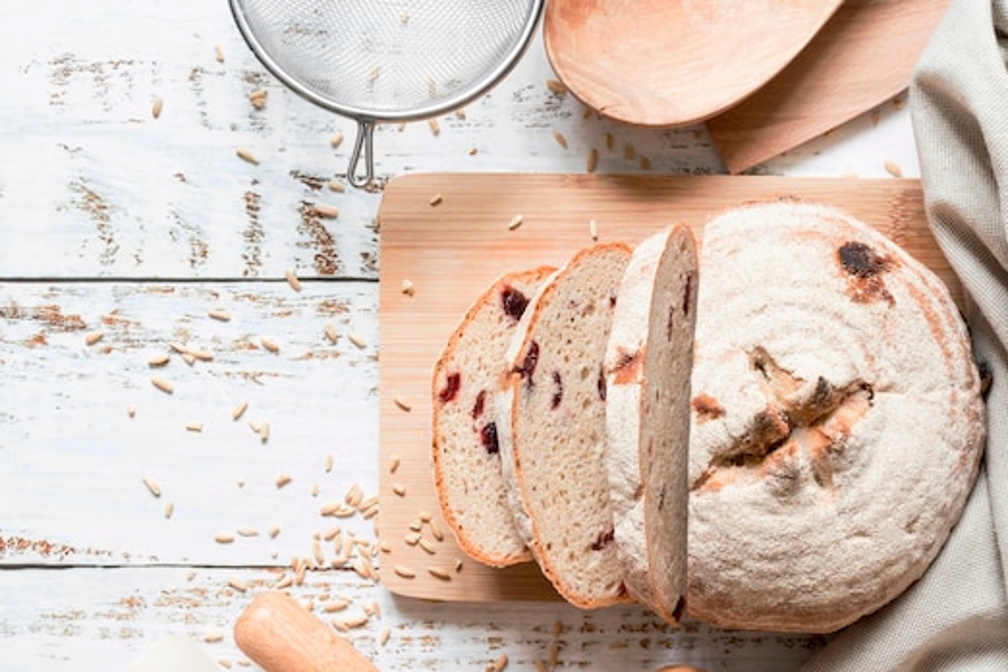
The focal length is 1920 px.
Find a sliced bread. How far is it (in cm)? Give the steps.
Position in the image: (823, 421)
Edge pixels: (815, 630), (831, 209)
Apparent span = √((831 − 815)² + (630 − 209)²) = 421 px
Physical span ≈ 20.0 cm
Distance = focal length × physical span / apparent span = 1920 × 20.0 / 421 = 91.2 cm
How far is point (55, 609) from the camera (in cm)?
102.6
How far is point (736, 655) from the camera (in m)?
1.013
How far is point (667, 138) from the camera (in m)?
1.019
